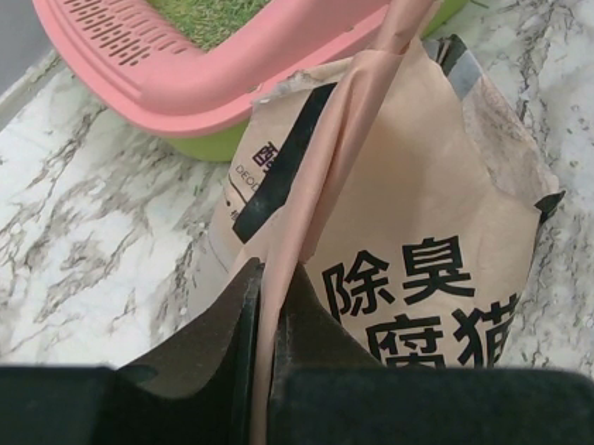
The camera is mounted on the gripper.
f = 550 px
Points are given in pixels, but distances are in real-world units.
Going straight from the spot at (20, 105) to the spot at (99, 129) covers 0.100 metres.
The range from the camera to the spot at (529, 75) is 0.428 metres.
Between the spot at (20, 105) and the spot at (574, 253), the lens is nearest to the spot at (574, 253).
